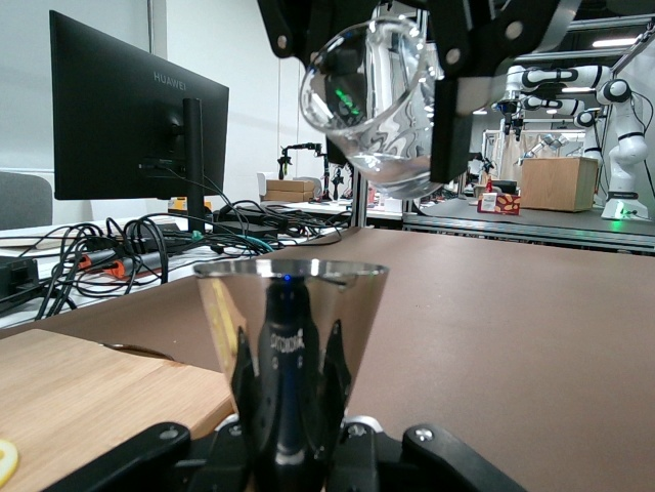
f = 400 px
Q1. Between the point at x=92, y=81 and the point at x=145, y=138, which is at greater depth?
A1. point at x=145, y=138

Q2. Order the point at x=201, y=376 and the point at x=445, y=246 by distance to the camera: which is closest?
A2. point at x=201, y=376

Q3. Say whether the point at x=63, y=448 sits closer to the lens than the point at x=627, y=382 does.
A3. yep

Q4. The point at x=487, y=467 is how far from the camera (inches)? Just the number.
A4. 3.9

